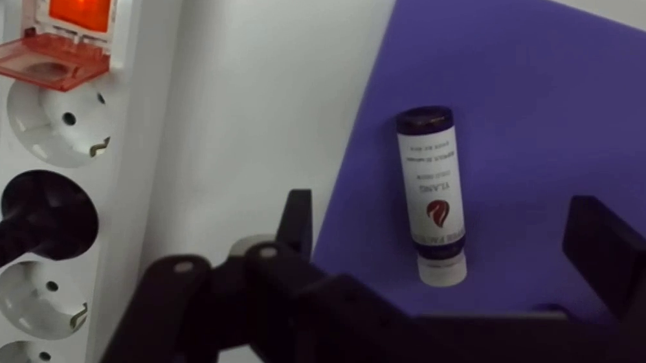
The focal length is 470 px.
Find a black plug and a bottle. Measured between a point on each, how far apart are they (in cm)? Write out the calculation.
Black plug: at (49, 214), depth: about 18.2 cm
Bottle: at (434, 186), depth: about 19.6 cm
Offset across the image: about 15.0 cm
Depth offset = 19.6 - 18.2 = 1.4 cm
Straight-line distance = sqrt(offset across the image^2 + depth offset^2) = sqrt(15.0^2 + 1.4^2) = 15.1 cm
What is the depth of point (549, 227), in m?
0.22
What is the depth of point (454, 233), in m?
0.20
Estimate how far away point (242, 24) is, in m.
0.20
